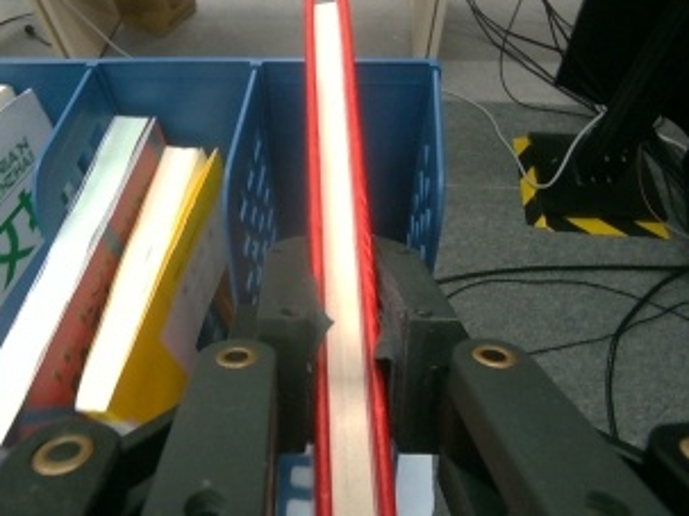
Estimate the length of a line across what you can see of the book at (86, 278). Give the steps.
True size ≈ 16.3 cm
Edge pixels: (6, 444), (160, 127)
Size in the image = √((160 - 6)² + (444 - 127)²) = 352 px
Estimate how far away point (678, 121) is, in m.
1.250
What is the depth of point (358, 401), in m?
0.085
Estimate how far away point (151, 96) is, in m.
0.254
